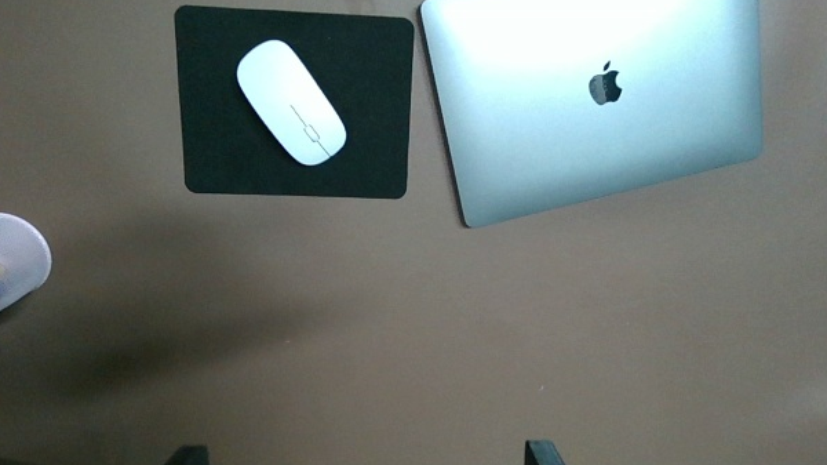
to get to the laptop at pixel (597, 77), which way does the gripper go and how far on each axis
Give it in metres. Return JSON. Positive means left and up and forward. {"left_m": -0.187, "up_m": 0.193, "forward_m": 0.341}
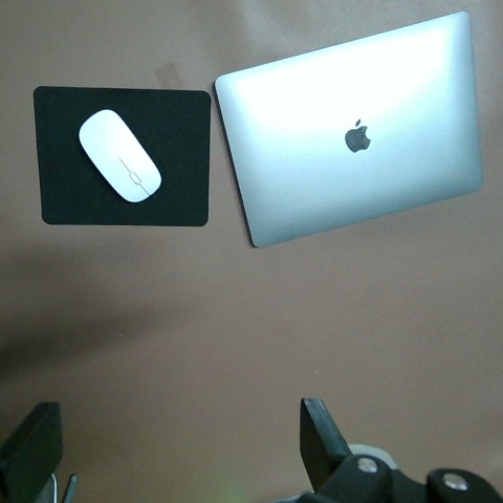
to get to the laptop at pixel (355, 131), which way does the gripper go and how far on each axis
Give it in metres. Return JSON. Count left and up and forward as positive. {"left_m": -0.187, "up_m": 0.183, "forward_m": 0.340}
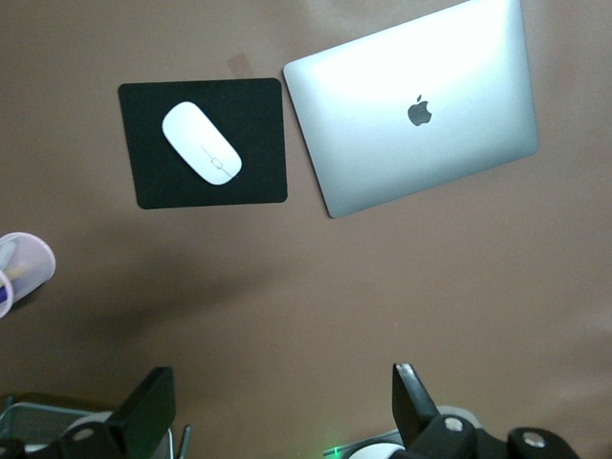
to get to the laptop at pixel (417, 105), which way does the gripper go and how far on each axis
Give it in metres. Return JSON. Count left and up and forward as positive. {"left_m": -0.150, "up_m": 0.200, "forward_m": 0.334}
